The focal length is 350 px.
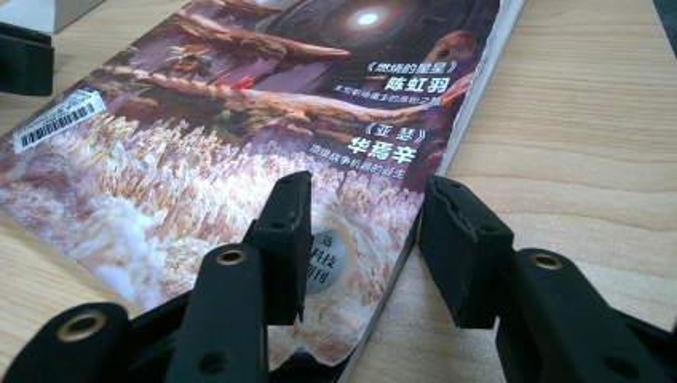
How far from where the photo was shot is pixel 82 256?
0.119m

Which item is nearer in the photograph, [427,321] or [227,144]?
[427,321]

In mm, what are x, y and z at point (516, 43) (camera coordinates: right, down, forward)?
(84, -69, 162)

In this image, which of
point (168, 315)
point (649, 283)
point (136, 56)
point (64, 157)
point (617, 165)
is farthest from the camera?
point (136, 56)

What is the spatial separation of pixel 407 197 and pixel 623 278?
0.214 feet

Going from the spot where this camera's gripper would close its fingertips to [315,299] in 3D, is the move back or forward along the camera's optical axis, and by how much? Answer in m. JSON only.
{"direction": "back", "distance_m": 0.024}

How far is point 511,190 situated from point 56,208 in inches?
6.62

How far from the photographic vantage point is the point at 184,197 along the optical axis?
0.111 meters

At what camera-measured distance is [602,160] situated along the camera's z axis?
0.120 metres

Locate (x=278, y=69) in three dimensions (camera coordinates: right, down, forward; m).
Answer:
(-0.027, -0.055, 0.157)

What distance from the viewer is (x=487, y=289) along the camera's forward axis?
70 mm

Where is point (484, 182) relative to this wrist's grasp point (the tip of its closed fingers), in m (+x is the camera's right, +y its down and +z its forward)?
(0.042, -0.009, 0.008)

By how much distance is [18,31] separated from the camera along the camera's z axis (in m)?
0.181

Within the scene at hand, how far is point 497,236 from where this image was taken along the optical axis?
66 millimetres

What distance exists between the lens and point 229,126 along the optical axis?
0.134m

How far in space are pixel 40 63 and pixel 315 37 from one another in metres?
0.126

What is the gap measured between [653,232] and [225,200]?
0.426 ft

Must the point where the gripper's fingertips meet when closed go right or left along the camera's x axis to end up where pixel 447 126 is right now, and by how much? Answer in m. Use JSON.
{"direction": "right", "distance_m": 0.024}

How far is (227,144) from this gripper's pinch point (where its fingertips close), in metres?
0.056

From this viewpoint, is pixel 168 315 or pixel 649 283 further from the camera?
pixel 649 283

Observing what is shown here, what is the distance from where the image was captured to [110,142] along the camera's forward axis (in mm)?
147

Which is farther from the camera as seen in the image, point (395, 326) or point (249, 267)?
point (395, 326)

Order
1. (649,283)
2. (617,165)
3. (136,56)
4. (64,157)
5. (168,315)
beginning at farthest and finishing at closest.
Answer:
(136,56) > (64,157) > (617,165) > (649,283) > (168,315)

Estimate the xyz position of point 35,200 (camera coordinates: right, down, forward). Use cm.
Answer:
(-12.0, 0.4, 13.6)

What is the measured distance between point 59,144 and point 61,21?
0.128 m

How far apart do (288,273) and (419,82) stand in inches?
3.39

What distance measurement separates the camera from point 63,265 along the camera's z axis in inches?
4.73
